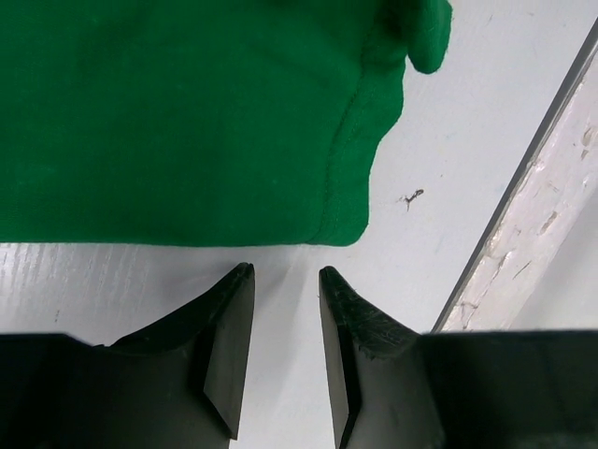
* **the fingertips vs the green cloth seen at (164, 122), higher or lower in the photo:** Lower
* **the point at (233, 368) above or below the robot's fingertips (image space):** Below
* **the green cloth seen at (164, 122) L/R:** Left
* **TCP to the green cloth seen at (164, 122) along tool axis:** 2.1 centimetres
